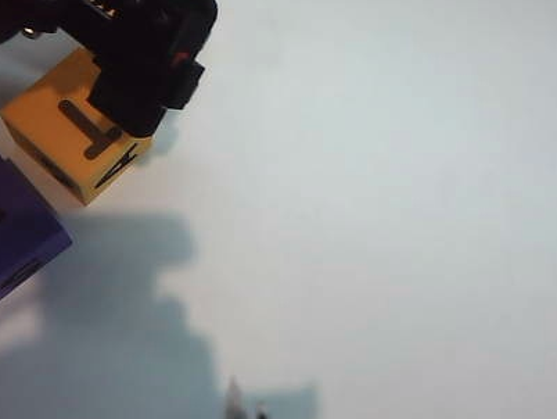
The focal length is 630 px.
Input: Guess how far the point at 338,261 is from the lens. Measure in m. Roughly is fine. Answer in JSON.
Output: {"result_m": 0.38}
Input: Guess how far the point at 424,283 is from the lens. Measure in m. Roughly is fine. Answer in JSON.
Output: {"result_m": 0.39}
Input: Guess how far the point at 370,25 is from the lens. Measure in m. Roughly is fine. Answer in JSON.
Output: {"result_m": 0.41}
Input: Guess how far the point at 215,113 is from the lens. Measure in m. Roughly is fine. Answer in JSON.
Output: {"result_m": 0.38}
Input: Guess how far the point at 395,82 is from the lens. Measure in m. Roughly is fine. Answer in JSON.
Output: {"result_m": 0.41}
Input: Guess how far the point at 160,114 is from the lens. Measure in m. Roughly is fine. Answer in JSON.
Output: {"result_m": 0.24}
